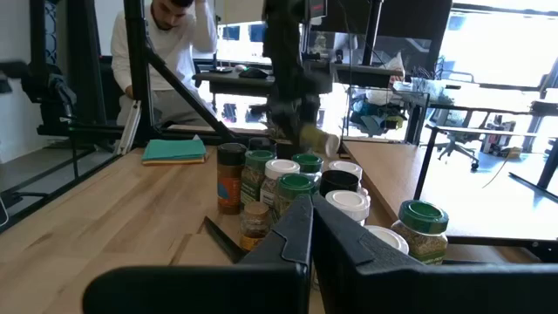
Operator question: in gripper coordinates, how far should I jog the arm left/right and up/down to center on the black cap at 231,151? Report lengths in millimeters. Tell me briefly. Shift 89 mm to the left and 82 mm down.
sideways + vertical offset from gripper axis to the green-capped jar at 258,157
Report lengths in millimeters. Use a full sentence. Move the gripper 47 mm to the left and 80 mm down.
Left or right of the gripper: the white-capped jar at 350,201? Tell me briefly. The white-capped jar at 350,201 lies to the gripper's right.
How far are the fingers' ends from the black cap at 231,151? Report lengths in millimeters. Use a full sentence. The black cap at 231,151 sits 319 mm from the gripper's fingertips.
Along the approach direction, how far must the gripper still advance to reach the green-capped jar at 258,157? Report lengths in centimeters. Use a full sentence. The forward distance from the fingertips along the approach axis to the green-capped jar at 258,157 is 26.6 cm.
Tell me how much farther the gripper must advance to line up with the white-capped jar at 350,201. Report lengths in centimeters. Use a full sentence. Looking down the gripper's axis, the fingertips are behind the white-capped jar at 350,201 by 15.3 cm.
